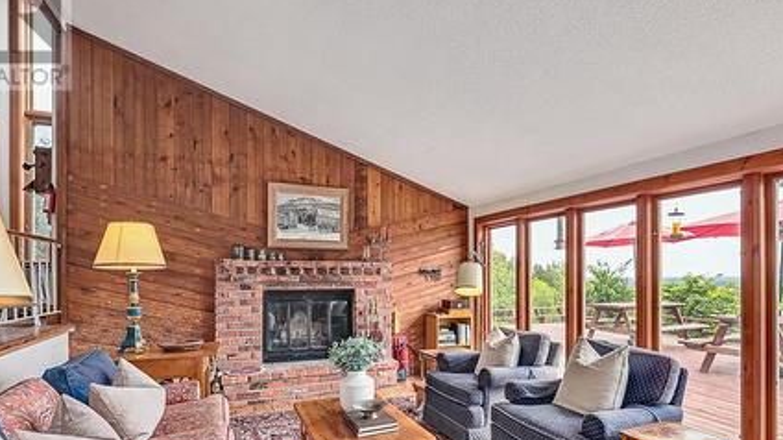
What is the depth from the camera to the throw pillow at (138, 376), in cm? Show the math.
Opposite edges: (114, 375), (161, 386)
Physical size parallel to the image plane: about 29.2 cm
Size in pixels = sqrt((161 - 114)^2 + (386 - 375)^2) = 48 px
Focal length: about 460 px
Distance = focal length * physical size / size in pixels = 460 * 29.2 / 48 = 279.8 cm
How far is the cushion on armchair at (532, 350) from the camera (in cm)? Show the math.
Opposite edges: (518, 342), (551, 342)
Physical size parallel to the image plane: about 26.9 cm
Size in pixels = 551 - 518 = 33 px
Distance = focal length * physical size / size in pixels = 460 * 26.9 / 33 = 375.0 cm
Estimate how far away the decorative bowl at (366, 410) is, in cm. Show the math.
Opposite edges: (352, 411), (383, 407)
Physical size parallel to the image plane: about 18.4 cm
Size in pixels = sqrt((383 - 352)^2 + (411 - 407)^2) = 31 px
Distance = focal length * physical size / size in pixels = 460 * 18.4 / 31 = 273.0 cm
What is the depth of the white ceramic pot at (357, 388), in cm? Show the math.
Opposite edges: (357, 371), (357, 409)
Physical size parallel to the image plane: about 23.6 cm
Size in pixels = 409 - 371 = 38 px
Distance = focal length * physical size / size in pixels = 460 * 23.6 / 38 = 285.7 cm
